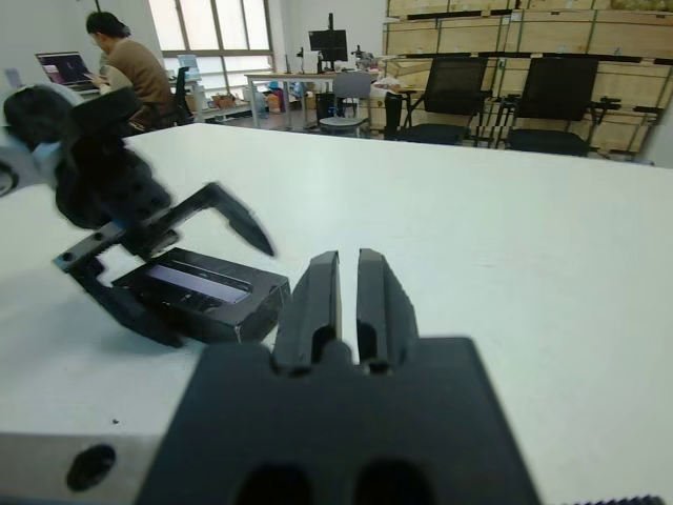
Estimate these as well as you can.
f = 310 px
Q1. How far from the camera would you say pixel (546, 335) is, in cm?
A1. around 19.0 centimeters

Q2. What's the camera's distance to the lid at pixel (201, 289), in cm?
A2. around 20.3 centimeters

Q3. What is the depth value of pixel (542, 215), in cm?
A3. around 33.2 centimeters

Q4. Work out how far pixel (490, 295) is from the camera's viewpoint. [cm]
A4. around 22.3 centimeters

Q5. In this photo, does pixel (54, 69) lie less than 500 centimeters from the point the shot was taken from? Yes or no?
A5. yes

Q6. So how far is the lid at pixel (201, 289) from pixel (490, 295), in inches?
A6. around 7.8 inches

